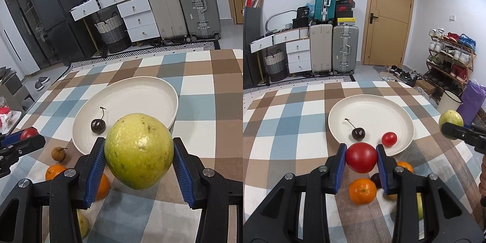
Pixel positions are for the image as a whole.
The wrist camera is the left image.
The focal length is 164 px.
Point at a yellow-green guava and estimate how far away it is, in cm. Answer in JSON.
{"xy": [139, 161], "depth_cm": 9.3}
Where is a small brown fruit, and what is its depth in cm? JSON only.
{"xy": [58, 153], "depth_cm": 27.7}
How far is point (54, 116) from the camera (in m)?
0.432
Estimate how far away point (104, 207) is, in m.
0.190
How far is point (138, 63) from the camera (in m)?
0.502
